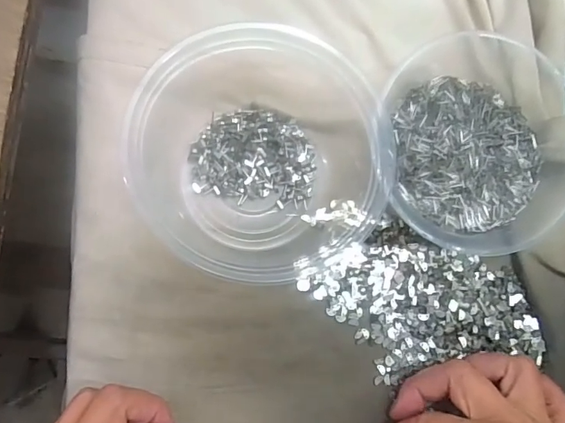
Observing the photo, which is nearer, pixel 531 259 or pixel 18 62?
pixel 18 62

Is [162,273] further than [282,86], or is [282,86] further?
[282,86]

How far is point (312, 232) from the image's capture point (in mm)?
284

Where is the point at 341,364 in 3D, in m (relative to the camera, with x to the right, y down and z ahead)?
(0.035, 0.092, 0.273)

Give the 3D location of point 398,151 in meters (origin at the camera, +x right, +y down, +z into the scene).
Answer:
(0.067, -0.034, 0.271)

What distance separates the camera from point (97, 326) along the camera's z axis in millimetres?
258

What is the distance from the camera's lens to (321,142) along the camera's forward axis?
29.1 centimetres

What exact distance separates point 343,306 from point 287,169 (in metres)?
0.090

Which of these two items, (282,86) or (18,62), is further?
(282,86)

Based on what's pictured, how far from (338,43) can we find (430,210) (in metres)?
0.125

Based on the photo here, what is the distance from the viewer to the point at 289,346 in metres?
0.272

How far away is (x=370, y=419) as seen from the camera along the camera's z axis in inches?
10.57

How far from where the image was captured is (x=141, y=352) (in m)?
0.257

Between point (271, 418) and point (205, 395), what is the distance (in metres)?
0.041

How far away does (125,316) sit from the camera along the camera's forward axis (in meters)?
0.257

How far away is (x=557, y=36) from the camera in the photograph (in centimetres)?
30.2

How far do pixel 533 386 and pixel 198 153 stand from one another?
228 mm

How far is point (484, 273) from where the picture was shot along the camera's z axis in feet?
0.947

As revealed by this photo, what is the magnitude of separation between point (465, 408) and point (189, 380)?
152mm

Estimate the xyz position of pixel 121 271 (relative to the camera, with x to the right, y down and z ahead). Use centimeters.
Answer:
(-9.3, 3.5, 25.9)

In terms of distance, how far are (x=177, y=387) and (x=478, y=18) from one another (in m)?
0.308
